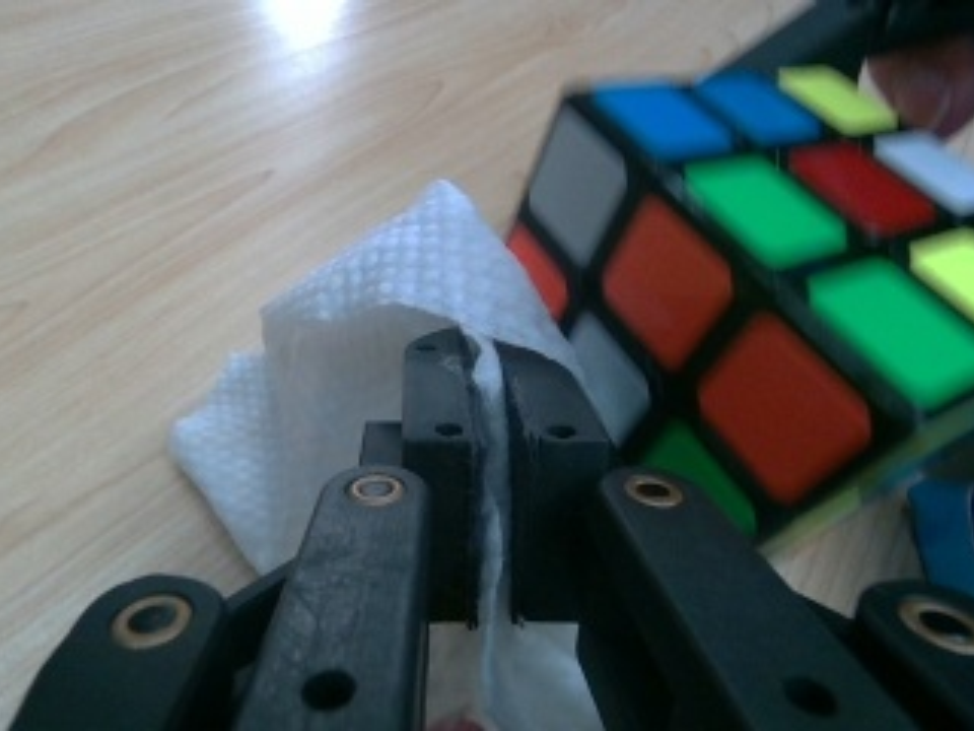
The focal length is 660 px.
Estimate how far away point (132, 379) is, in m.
0.172
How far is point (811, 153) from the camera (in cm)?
8.4
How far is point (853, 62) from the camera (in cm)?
11.2
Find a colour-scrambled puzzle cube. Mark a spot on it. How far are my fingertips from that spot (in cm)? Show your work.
Where the fingertips would meet: at (470, 410), depth: about 11.4 cm
Colour-scrambled puzzle cube: at (795, 275), depth: about 6.6 cm
Ahead = object depth - fingertip depth = 6.6 - 11.4 = -4.8 cm
Right of the fingertips: about 2.9 cm
Down from the fingertips: about -1.7 cm
Straight-line distance = sqrt(ahead^2 + right^2 + down^2) = sqrt((-4.8)^2 + 2.9^2 + (-1.7)^2) = 5.9 cm
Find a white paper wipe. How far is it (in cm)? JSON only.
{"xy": [430, 278], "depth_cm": 9.3}
